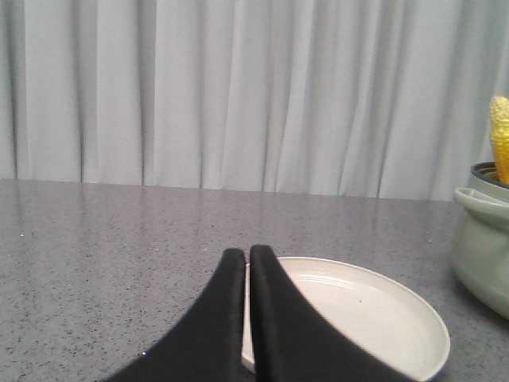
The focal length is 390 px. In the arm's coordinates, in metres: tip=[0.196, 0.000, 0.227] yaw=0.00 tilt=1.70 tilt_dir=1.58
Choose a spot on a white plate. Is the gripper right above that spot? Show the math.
White plate: pixel (374, 309)
Going straight down, the gripper lands: below the image
Error right in the image ≈ 0.134 m
Error up in the image ≈ 0.221 m
Image right, in the arm's axes = (cos(yaw), sin(yaw)) = (cos(0.00), sin(0.00)) = (1.000, 0.000)
Image up, in the arm's axes = (-sin(yaw), cos(yaw)) = (0.000, 1.000)
Move = error right × image right + error up × image up = 0.134 × (1.000, 0.000) + 0.221 × (0.000, 1.000) = (0.134, 0.221) m
Goal = tip + move = (0.196, 0.000) + (0.134, 0.221) = (0.330, 0.221) m
Length of the move = √(0.134² + 0.221²) = 0.258 m
Lined up (within 0.02 m)? 0.258 ≥ 0.02, so no
